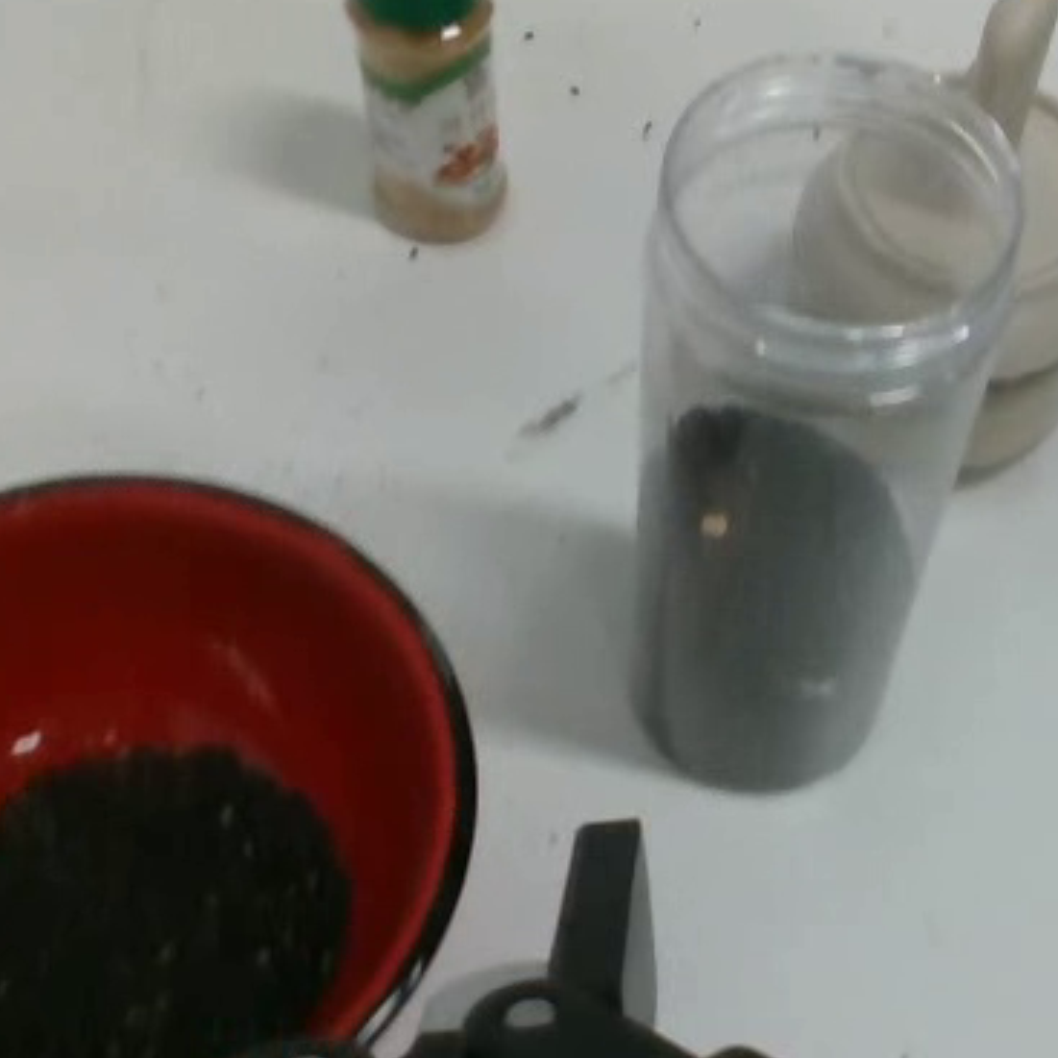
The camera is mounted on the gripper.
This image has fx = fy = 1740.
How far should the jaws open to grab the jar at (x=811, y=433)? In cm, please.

6.2 cm

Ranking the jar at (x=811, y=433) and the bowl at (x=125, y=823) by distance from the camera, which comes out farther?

the bowl

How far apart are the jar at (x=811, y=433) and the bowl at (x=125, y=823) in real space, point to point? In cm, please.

20.2 cm

